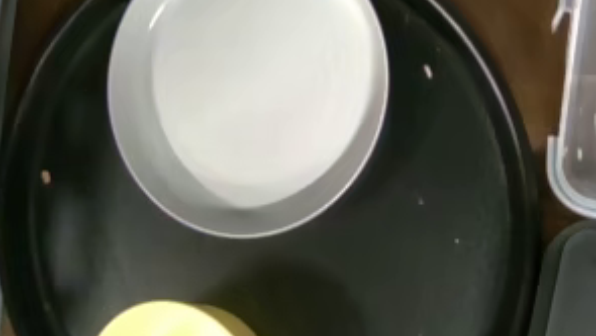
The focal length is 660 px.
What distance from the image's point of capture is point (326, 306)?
0.400 meters

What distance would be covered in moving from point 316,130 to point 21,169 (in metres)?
0.221

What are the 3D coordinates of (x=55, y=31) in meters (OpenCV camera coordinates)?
(-0.168, -0.095, 0.451)

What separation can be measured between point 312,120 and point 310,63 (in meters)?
0.035

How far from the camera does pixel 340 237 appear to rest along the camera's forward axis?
15.60 inches

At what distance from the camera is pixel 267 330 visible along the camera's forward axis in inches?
16.31

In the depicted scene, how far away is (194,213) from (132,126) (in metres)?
0.072

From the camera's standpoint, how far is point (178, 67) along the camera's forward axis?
43.1 centimetres

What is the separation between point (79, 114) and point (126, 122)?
0.180ft

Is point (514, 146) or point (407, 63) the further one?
point (407, 63)

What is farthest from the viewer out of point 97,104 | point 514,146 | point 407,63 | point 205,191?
point 97,104

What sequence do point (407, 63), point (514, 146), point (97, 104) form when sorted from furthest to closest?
point (97, 104) → point (407, 63) → point (514, 146)

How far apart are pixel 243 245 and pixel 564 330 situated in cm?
19.3

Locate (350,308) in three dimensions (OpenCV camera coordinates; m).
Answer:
(0.031, 0.083, 0.395)

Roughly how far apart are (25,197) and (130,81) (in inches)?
4.83

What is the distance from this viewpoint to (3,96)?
468mm

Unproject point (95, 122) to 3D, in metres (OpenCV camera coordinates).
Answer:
(-0.141, -0.032, 0.459)

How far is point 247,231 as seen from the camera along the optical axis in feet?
1.310

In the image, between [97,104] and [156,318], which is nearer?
[156,318]

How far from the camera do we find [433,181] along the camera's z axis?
37.6cm

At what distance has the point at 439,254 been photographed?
376 millimetres

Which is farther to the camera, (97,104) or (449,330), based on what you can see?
(97,104)

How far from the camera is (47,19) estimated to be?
1.564 feet
